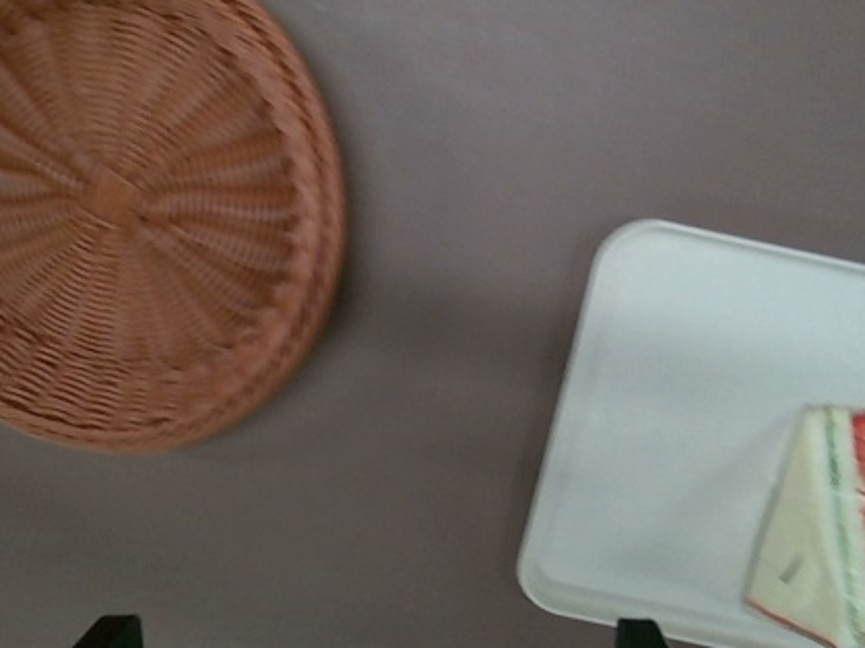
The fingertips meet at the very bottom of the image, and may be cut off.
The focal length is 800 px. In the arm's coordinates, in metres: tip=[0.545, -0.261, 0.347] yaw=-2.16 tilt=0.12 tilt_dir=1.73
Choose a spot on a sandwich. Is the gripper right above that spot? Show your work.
Sandwich: at (837, 533)
Where the gripper would land: (470, 318)
Gap right in the image ≈ 0.210 m
Gap up in the image ≈ -0.112 m
Image right, in the arm's axes = (cos(yaw), sin(yaw)) = (cos(-2.16), sin(-2.16)) = (-0.556, -0.831)
Image up, in the arm's axes = (-sin(yaw), cos(yaw)) = (0.831, -0.556)
Move = gap right × image right + gap up × image up = 0.210 × (-0.556, -0.831) + (-0.112) × (0.831, -0.556) = (-0.210, -0.112) m
New position = tip + move = (0.545, -0.261) + (-0.210, -0.112) = (0.335, -0.373) m
Distance to move = √((-0.210)² + (-0.112)²) = 0.238 m
Lined up (within 0.02 m)? 0.238 ≥ 0.02, so no
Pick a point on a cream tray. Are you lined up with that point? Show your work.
Cream tray: at (688, 382)
Where the gripper would land: (470, 318)
Gap right in the image ≈ 0.135 m
Gap up in the image ≈ -0.040 m
Image right, in the arm's axes = (cos(yaw), sin(yaw)) = (cos(-2.16), sin(-2.16)) = (-0.556, -0.831)
Image up, in the arm's axes = (-sin(yaw), cos(yaw)) = (0.831, -0.556)
Move = gap right × image right + gap up × image up = 0.135 × (-0.556, -0.831) + (-0.040) × (0.831, -0.556) = (-0.108, -0.090) m
New position = tip + move = (0.545, -0.261) + (-0.108, -0.090) = (0.437, -0.351) m
Distance to move = √((-0.108)² + (-0.090)²) = 0.141 m
Lined up (within 0.02 m)? 0.141 ≥ 0.02, so no
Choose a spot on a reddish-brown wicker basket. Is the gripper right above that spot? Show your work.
Reddish-brown wicker basket: at (91, 174)
Where the gripper would land: (470, 318)
Gap right in the image ≈ -0.225 m
Gap up in the image ≈ 0.090 m
Image right, in the arm's axes = (cos(yaw), sin(yaw)) = (cos(-2.16), sin(-2.16)) = (-0.556, -0.831)
Image up, in the arm's axes = (-sin(yaw), cos(yaw)) = (0.831, -0.556)
Move = gap right × image right + gap up × image up = -0.225 × (-0.556, -0.831) + 0.090 × (0.831, -0.556) = (0.200, 0.137) m
New position = tip + move = (0.545, -0.261) + (0.200, 0.137) = (0.745, -0.124) m
Distance to move = √(0.200² + 0.137²) = 0.242 m
Lined up (within 0.02 m)? 0.242 ≥ 0.02, so no
